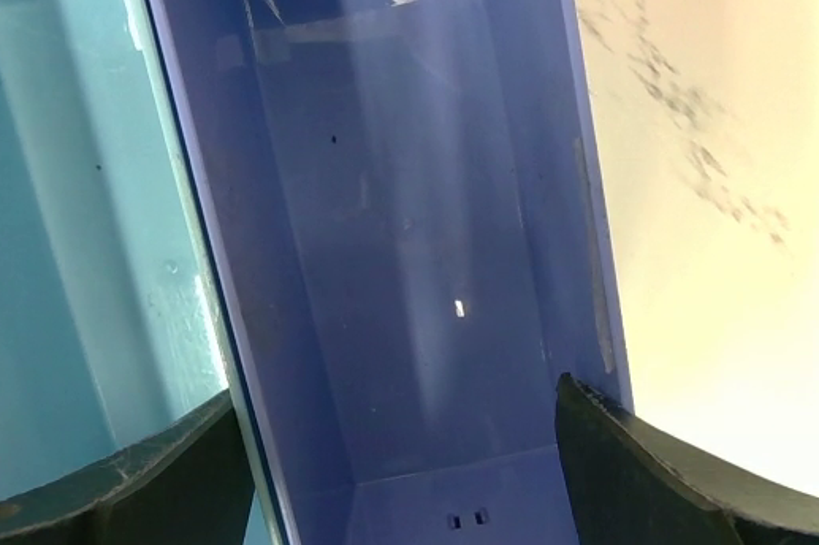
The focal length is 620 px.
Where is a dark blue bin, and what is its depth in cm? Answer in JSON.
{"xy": [379, 83], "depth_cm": 17.8}
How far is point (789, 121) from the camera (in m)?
0.180
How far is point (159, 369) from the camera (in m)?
0.193
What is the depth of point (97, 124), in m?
0.182
